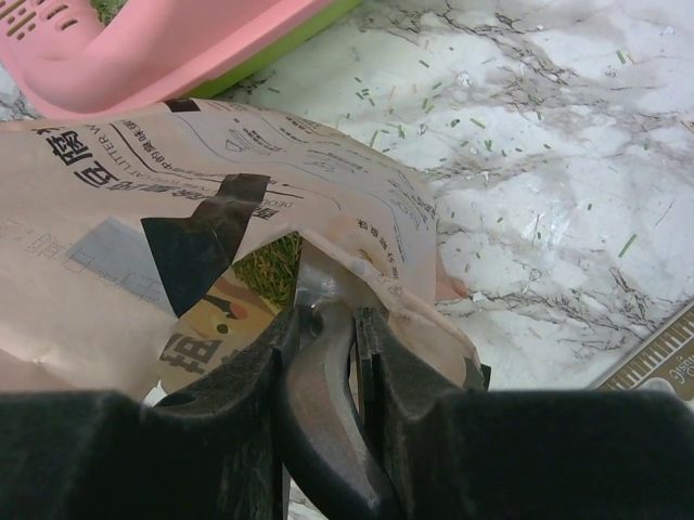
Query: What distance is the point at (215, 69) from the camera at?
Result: Roughly 10 inches
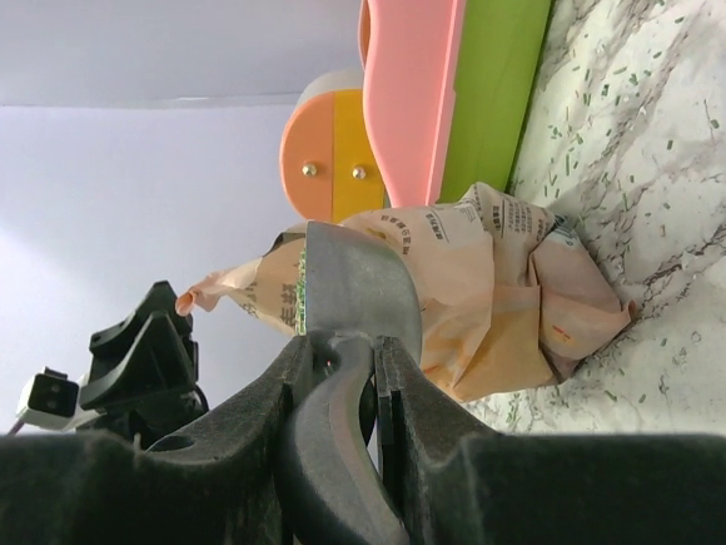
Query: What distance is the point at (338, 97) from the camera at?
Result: Roughly 27 inches
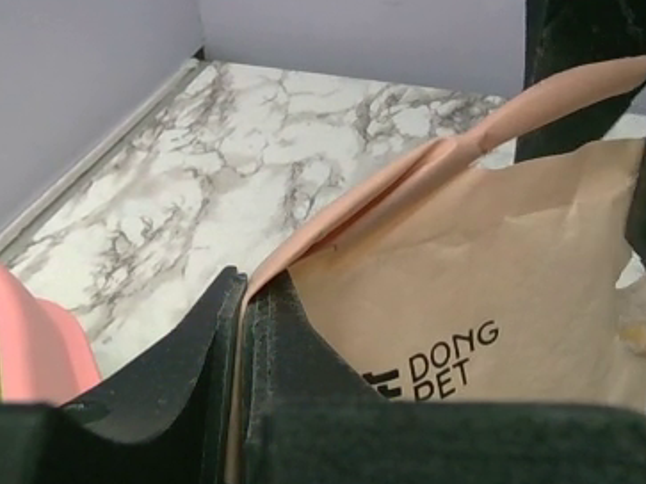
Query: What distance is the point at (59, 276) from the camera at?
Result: Roughly 22 inches
